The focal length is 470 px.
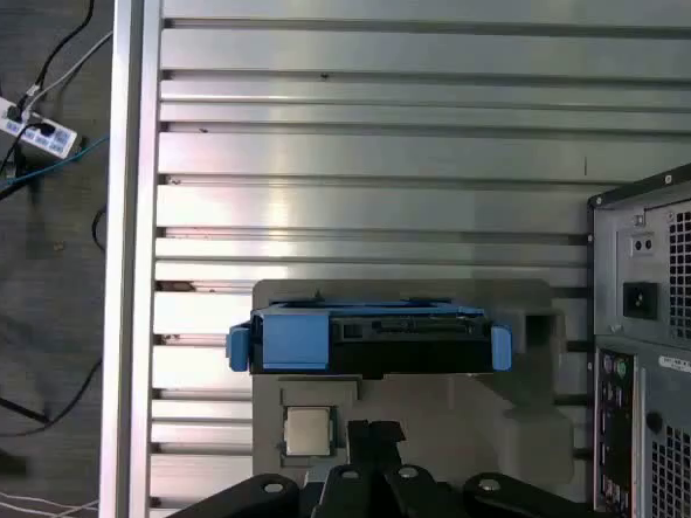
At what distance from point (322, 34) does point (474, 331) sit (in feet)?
0.883

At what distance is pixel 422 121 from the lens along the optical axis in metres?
0.352

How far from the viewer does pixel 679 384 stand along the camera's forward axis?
9.92 inches

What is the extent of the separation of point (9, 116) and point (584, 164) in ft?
4.416

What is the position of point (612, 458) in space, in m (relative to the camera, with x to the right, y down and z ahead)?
(0.180, 0.135, 0.310)

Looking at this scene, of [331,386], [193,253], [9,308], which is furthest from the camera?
[9,308]

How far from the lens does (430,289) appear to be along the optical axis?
34.0 cm

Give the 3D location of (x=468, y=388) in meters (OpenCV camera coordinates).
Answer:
(0.087, 0.092, 0.327)

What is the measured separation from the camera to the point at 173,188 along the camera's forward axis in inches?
13.68

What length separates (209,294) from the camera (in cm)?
34.4

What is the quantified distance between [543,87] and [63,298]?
121.6cm

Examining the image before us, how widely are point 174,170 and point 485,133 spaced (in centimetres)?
23.6

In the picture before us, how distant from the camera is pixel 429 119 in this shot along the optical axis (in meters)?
0.352

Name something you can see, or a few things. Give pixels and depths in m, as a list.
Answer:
- disk (373, 336): 0.188 m
- small square chip (306, 430): 0.321 m

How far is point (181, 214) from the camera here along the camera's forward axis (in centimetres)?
34.7

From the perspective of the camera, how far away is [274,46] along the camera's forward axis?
354 millimetres

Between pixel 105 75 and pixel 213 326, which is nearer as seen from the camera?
pixel 213 326

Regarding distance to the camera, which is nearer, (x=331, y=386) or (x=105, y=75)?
(x=331, y=386)
